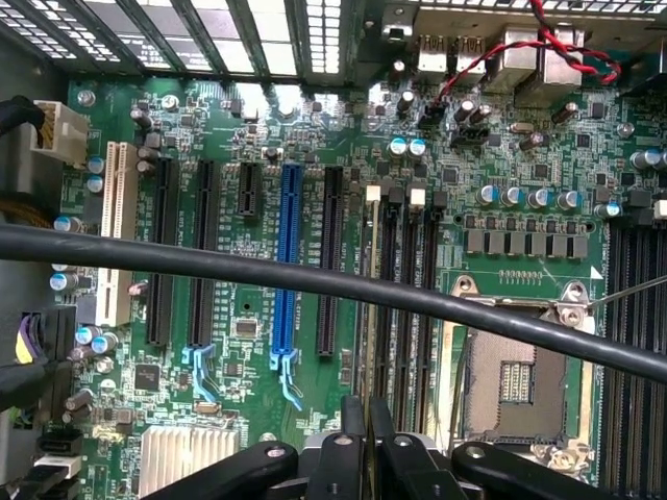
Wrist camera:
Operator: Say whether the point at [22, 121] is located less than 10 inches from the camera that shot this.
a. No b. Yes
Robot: b
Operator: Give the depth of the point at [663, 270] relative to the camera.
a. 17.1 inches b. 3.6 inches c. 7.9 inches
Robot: c
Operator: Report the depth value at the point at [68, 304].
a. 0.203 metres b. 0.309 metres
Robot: a
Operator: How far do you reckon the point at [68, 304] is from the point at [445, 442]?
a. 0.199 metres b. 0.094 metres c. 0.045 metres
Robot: a
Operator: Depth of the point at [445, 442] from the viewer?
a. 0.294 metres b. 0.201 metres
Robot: b
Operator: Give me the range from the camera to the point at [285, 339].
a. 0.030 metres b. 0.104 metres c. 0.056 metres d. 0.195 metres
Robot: d
